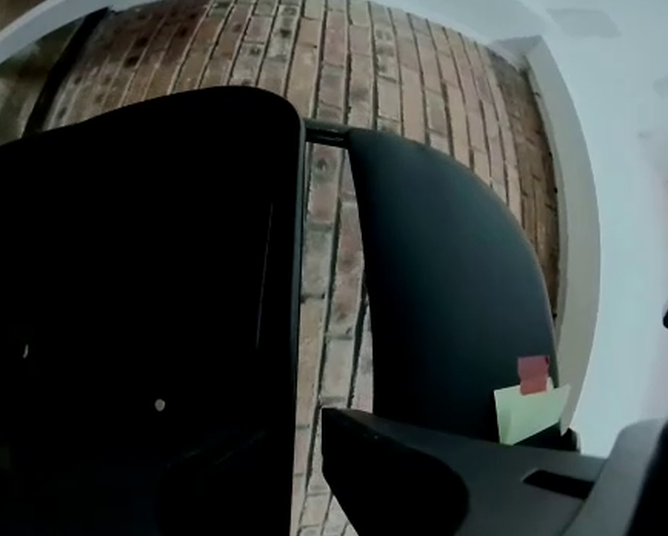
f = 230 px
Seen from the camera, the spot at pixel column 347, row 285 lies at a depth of 38 cm.
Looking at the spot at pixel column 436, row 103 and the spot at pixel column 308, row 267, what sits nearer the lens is the spot at pixel column 308, row 267.
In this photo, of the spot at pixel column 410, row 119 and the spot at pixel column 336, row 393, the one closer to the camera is the spot at pixel column 336, row 393.
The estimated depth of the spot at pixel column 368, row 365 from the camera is 38 cm.
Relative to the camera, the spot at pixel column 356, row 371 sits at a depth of 37 cm.
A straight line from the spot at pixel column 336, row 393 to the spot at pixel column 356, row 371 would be 5 cm long.
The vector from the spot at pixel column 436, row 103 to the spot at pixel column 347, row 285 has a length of 45 cm.
